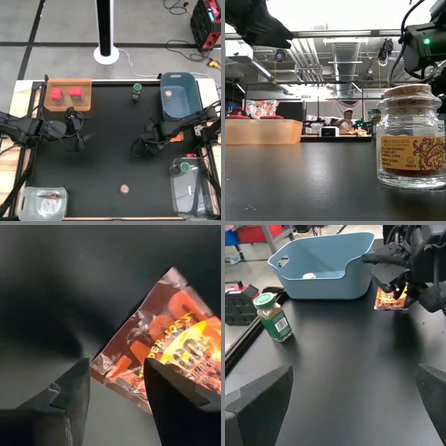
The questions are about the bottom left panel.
What's the depth of the flat orange-red packet at (184, 363) in this frame? Tell me briefly.
The depth of the flat orange-red packet at (184, 363) is 14.2 cm.
how far behind the surface at (31, 298), depth-wise, is the surface at (207, 318)? Tell me briefly.
With the surface at (31, 298) set to zero depth, the surface at (207, 318) sits at 3.4 cm.
what is distance of the surface at (155, 350) to the camera
Tell me briefly.
The surface at (155, 350) has a depth from the camera of 13.5 cm.
Depth reading at the surface at (200, 280)? Tell me briefly.
From where the picture was taken, the surface at (200, 280) is about 13.5 cm away.
Can you estimate how far the flat orange-red packet at (184, 363) is from the surface at (89, 243)? Tell me briefly.
From the surface at (89, 243) to the flat orange-red packet at (184, 363) it is 10.0 cm.
depth from camera for the surface at (89, 243)
Tell me briefly.
From the viewpoint of this photo, the surface at (89, 243) is 10.8 cm away.
How long would a straight line from the surface at (31, 298) to the surface at (117, 387) be? Tell me briefly.
The distance from the surface at (31, 298) to the surface at (117, 387) is 8.1 cm.
Find the real distance, not the image one, between the surface at (207, 318) and the surface at (155, 350). Tell me briefly.
distance from the surface at (207, 318) to the surface at (155, 350) is roughly 4.4 cm
